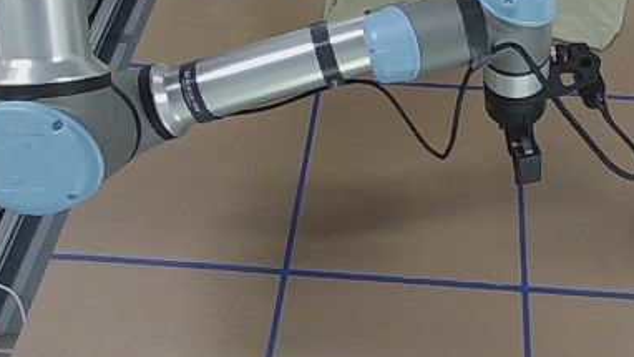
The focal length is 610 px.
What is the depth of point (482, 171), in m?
1.13
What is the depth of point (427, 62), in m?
0.60
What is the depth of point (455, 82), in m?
1.25
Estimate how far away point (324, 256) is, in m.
1.04
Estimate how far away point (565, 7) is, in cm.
136.6
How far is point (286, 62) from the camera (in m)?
0.72
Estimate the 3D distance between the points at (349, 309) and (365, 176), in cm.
24.2
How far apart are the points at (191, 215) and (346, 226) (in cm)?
27.5
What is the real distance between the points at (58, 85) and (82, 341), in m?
0.58
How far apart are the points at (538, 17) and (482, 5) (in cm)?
5.5
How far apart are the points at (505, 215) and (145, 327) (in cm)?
62.1
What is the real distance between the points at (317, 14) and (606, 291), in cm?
81.3
